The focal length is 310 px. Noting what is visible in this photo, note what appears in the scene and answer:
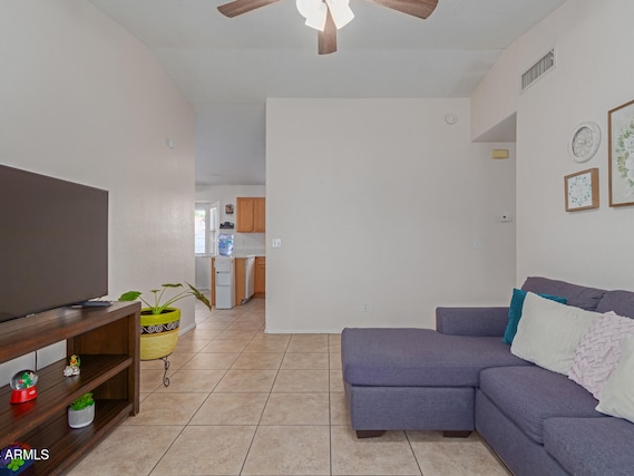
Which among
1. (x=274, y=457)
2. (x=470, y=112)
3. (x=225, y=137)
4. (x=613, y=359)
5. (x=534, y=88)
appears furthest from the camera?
(x=225, y=137)

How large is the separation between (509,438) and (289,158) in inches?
130

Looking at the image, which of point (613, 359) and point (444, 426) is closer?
point (613, 359)

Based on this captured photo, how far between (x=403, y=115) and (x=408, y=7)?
207 centimetres

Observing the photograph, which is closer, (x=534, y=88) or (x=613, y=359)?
(x=613, y=359)

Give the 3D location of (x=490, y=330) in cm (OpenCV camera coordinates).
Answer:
(124, 66, 218)

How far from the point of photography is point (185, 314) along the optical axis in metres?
3.90

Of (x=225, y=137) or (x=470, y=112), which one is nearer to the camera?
(x=470, y=112)

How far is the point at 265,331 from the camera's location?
12.7 feet

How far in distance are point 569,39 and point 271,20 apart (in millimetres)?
2305

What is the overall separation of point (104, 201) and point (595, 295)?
3.03 m

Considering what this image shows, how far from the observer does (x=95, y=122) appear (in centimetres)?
239

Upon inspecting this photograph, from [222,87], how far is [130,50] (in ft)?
3.33

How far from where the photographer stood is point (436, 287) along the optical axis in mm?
3784

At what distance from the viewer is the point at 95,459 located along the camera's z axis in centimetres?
166

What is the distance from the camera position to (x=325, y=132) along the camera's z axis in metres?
3.83

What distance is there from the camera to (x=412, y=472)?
1.51 m

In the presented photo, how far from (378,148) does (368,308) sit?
1958mm

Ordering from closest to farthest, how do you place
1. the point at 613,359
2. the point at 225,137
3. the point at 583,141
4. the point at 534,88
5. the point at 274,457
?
the point at 613,359, the point at 274,457, the point at 583,141, the point at 534,88, the point at 225,137

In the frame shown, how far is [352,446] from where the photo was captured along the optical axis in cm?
171

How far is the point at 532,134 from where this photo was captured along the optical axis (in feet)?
8.58

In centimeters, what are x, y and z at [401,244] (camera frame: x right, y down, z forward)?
(104, 8, 380)

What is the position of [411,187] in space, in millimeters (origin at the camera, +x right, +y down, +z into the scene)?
(1169, -618, 3804)
